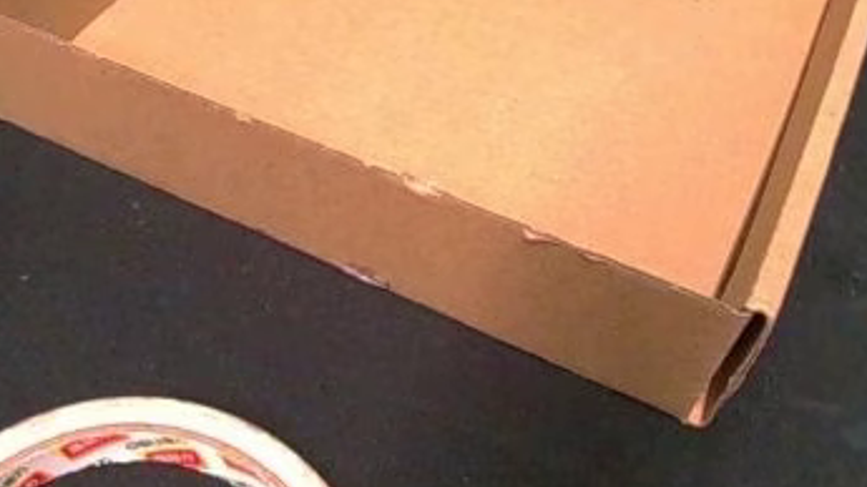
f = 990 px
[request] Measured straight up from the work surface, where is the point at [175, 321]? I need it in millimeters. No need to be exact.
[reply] Roughly 0 mm.
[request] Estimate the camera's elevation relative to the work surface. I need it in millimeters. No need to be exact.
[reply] Roughly 183 mm.
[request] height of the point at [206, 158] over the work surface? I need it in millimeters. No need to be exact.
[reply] Roughly 20 mm.
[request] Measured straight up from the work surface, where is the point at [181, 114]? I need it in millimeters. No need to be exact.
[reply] Roughly 31 mm.
